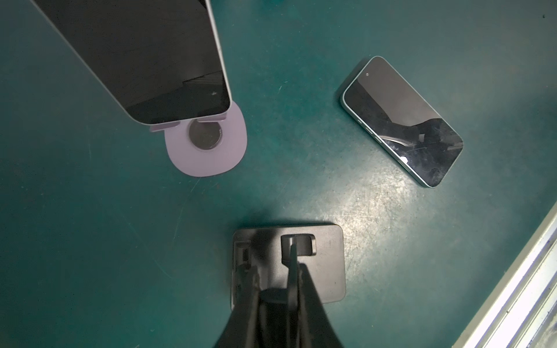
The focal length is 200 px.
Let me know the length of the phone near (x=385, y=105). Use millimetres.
147 millimetres
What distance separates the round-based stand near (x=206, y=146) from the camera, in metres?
0.201 metres
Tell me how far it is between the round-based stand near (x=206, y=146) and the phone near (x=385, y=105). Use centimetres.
20.4 centimetres
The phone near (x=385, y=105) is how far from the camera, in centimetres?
22.3 centimetres
